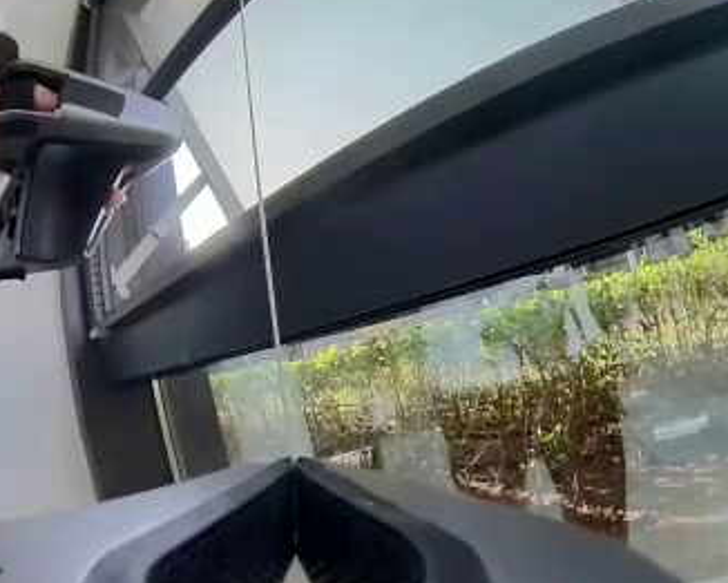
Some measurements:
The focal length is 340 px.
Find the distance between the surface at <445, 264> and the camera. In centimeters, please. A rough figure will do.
17cm
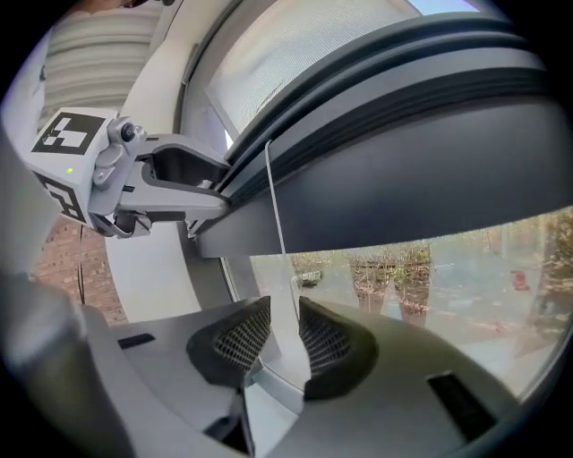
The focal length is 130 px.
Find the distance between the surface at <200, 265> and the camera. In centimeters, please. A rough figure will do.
39cm
